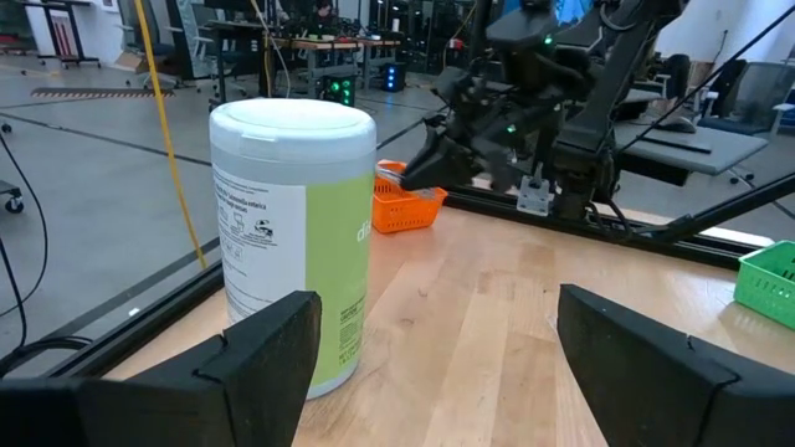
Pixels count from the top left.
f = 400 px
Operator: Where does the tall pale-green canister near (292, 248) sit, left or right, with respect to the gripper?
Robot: Left!
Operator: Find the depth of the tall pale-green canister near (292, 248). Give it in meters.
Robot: It's roughly 0.250 m from the lens.
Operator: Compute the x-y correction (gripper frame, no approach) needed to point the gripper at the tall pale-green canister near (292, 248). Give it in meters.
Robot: Go 0.078 m to the left and 0.043 m down.
